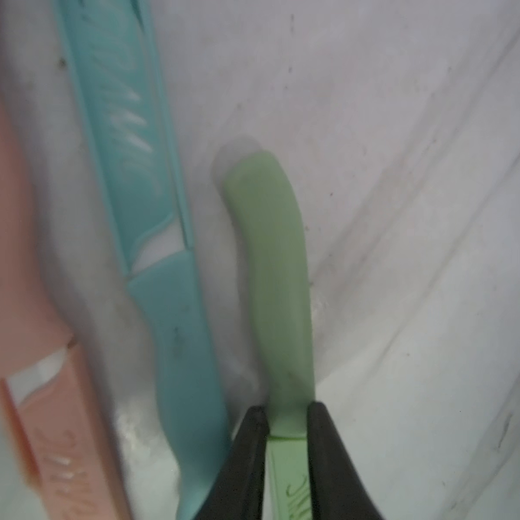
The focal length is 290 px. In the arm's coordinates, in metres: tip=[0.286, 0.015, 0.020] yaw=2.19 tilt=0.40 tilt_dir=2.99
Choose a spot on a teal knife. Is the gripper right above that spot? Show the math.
Teal knife: pixel (105, 27)
Where the gripper would land: (285, 420)
Error right in the image ≈ -0.043 m
Error up in the image ≈ 0.101 m
Image right, in the arm's axes = (cos(yaw), sin(yaw)) = (cos(2.19), sin(2.19)) = (-0.580, 0.814)
Image up, in the arm's axes = (-sin(yaw), cos(yaw)) = (-0.814, -0.580)
Move = error right * image right + error up * image up = -0.043 * (-0.580, 0.814) + 0.101 * (-0.814, -0.580) = (-0.057, -0.094) m
New position = tip + move = (0.286, 0.015) + (-0.057, -0.094) = (0.229, -0.079) m
Length of the move = sqrt((-0.057)^2 + (-0.094)^2) = 0.110 m
Lined up (within 0.02 m)? 0.110 >= 0.02, so no
